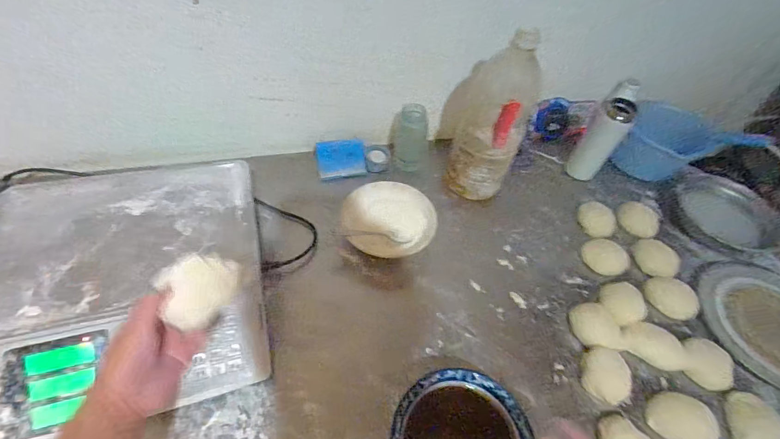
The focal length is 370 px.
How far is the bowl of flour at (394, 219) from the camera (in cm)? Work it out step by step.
Endpoints: (339, 219), (437, 219)
Actual size ≈ 18.0 cm
Apparent size = 437 - 339 = 98 px
Depth = focal length * actual size / apparent size = 370 * 18.0 / 98 = 68.0 cm
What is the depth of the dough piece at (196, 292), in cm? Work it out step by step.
Endpoints: (152, 284), (240, 284)
Actual size ≈ 8.6 cm
Apparent size = 240 - 152 = 88 px
Depth = focal length * actual size / apparent size = 370 * 8.6 / 88 = 36.2 cm
